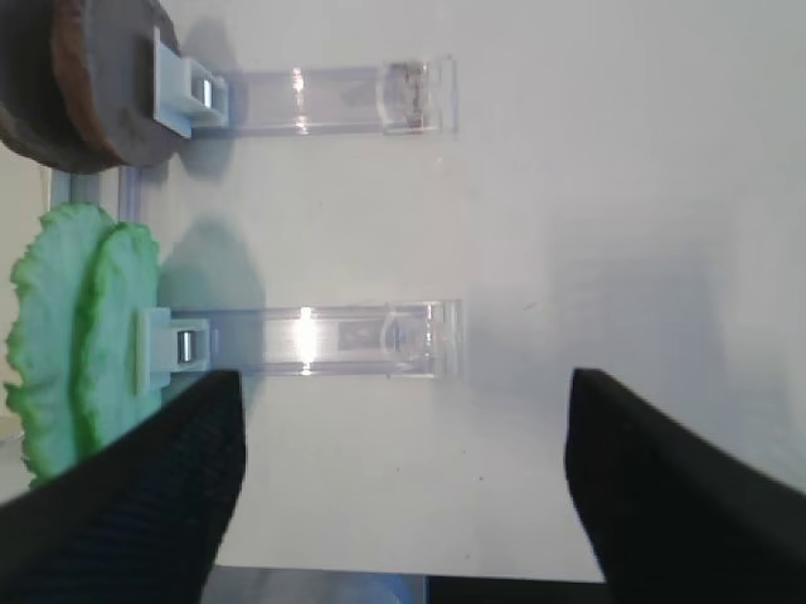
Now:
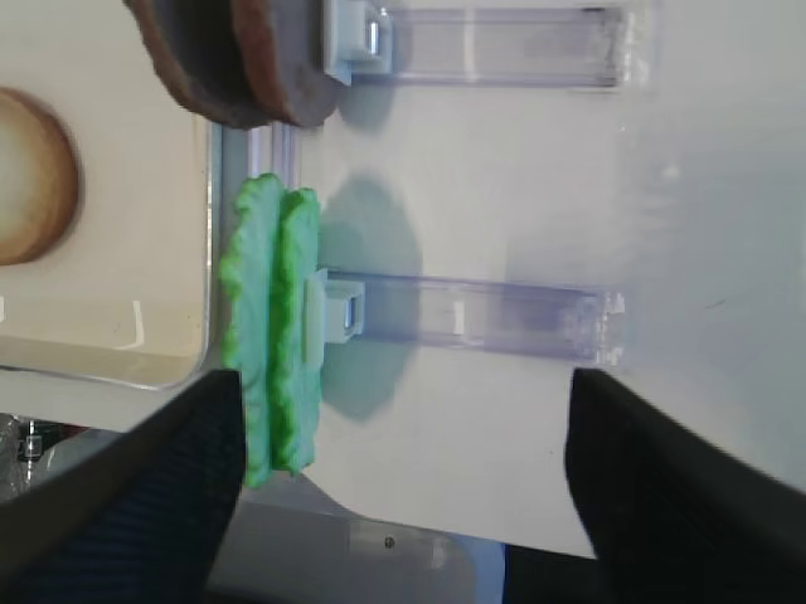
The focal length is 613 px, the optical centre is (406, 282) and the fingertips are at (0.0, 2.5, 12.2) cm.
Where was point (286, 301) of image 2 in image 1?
[91, 310]
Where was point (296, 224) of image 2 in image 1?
[116, 249]
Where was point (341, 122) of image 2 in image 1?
[185, 172]
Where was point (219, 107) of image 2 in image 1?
[47, 149]
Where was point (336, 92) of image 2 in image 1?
[173, 141]
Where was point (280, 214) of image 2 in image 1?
[99, 239]
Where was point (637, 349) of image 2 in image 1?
[471, 356]
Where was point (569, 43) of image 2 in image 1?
[381, 94]
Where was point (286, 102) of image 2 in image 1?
[105, 137]
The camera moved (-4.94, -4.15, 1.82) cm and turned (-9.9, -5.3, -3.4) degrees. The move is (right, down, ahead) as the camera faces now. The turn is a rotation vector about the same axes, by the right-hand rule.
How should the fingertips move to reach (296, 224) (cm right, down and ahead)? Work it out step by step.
In image 1: (116, 249)
Lens distortion: small
Corrected for the turn = (116, 249) rotated by (9.9, 5.3, 3.4) degrees = (182, 129)
Parallax in x = 182 - 296 = -114 px
Pixels from centre = 182 - 406 = -224 px
Depth = (focal length * move right - pixels from centre * move ahead) / parallax = (613 * (-4.94) - (-224) * 1.82) / (-114) = (-3028.22 - (-407.68)) / (-114) = -2620.54 / (-114) = 23.0 cm
Right of the camera = (x - centre x) * depth / focal length = (296 - 406) * 23.0 / 613 = -4.1 cm
Down from the camera = (y - centre y) * depth / focal length = (224 - 282) * 23.0 / 613 = -2.2 cm
Offset = (right, down, depth) - fingertips = (-4.1, -2.2, 23.0) - (0.0, 2.5, 12.2) = (-4.1, -4.7, 10.8) cm
Is that point where the fingertips would close? no
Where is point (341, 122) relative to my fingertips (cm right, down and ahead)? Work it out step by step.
In image 1: (185, 172)
Lens distortion: small
Corrected for the turn = (185, 172) rotated by (9.9, 5.3, 3.4) degrees = (248, 51)
Parallax in x = 248 - 341 = -93 px
Pixels from centre = 248 - 406 = -158 px
Depth = (focal length * move right - pixels from centre * move ahead) / parallax = (613 * (-4.94) - (-158) * 1.82) / (-93) = (-3028.22 - (-287.56)) / (-93) = -2740.66 / (-93) = 29.5 cm
Right of the camera = (x - centre x) * depth / focal length = (341 - 406) * 29.5 / 613 = -3.1 cm
Down from the camera = (y - centre y) * depth / focal length = (122 - 282) * 29.5 / 613 = -7.7 cm
Offset = (right, down, depth) - fingertips = (-3.1, -7.7, 29.5) - (0.0, 2.5, 12.2) = (-3.1, -10.2, 17.3) cm
Is that point where the fingertips would close? no
